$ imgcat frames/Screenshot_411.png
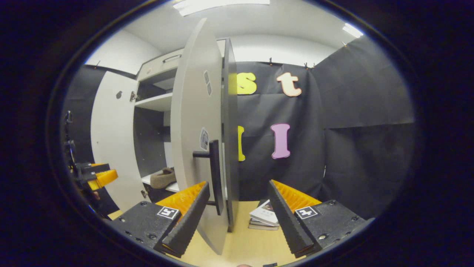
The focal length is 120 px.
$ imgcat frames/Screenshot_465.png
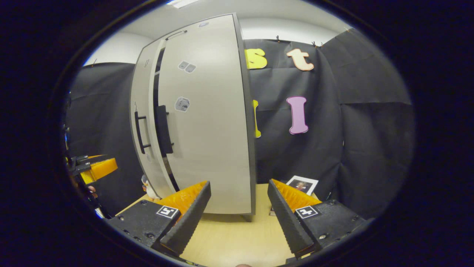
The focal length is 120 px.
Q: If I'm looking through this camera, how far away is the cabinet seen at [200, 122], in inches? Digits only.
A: 12.2
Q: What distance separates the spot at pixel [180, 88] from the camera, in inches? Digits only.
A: 11.4
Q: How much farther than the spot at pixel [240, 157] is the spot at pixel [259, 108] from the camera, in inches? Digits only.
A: 19.1
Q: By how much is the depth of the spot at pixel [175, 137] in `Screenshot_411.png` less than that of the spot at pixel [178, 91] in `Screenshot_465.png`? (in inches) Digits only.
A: 6.5
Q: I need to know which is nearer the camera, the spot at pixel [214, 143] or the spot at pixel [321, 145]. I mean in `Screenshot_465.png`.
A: spot at pixel [214, 143]
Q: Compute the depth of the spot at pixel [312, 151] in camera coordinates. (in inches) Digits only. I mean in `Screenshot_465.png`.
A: 30.8
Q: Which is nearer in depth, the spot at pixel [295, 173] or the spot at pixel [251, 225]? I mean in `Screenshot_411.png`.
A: spot at pixel [251, 225]
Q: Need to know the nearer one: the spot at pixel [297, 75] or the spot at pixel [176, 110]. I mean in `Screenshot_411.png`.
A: spot at pixel [176, 110]
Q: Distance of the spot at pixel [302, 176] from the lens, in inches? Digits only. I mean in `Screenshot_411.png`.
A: 32.8
